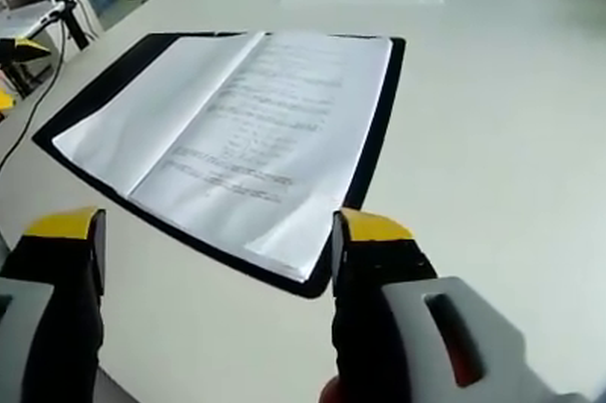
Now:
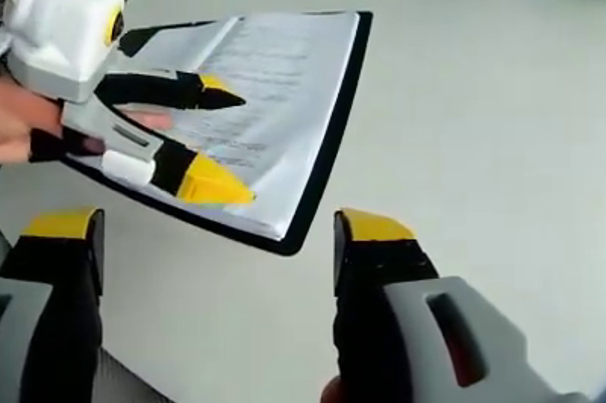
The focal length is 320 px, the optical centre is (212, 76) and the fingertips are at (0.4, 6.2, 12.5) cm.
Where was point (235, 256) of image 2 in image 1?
[253, 294]
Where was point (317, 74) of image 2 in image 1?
[349, 104]
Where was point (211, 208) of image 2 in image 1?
[231, 243]
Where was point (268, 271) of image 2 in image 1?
[285, 306]
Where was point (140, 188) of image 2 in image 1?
[152, 210]
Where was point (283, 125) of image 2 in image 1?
[312, 158]
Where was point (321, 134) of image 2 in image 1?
[352, 170]
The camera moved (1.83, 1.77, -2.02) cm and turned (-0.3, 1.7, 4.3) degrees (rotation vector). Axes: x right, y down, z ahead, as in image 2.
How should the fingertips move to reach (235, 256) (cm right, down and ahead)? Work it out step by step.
In image 1: (253, 294)
Lens distortion: too large to triangulate
Depth ~ 20.4 cm
Right of the camera ~ 1.6 cm
Down from the camera ~ 13.0 cm
Offset = (right, down, depth) - fingertips = (1.6, 13.0, 20.4) - (0.4, 6.2, 12.5) = (1.2, 6.8, 7.9) cm
Would closing now pinch that exact spot? no
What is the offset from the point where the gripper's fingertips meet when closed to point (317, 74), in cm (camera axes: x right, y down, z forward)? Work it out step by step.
In image 1: (349, 104)
Lens distortion: too large to triangulate
Depth ~ 31.8 cm
Right of the camera ~ 10.8 cm
Down from the camera ~ -0.2 cm
Offset = (right, down, depth) - fingertips = (10.8, -0.2, 31.8) - (0.4, 6.2, 12.5) = (10.4, -6.4, 19.3) cm
Would closing now pinch that exact spot? no
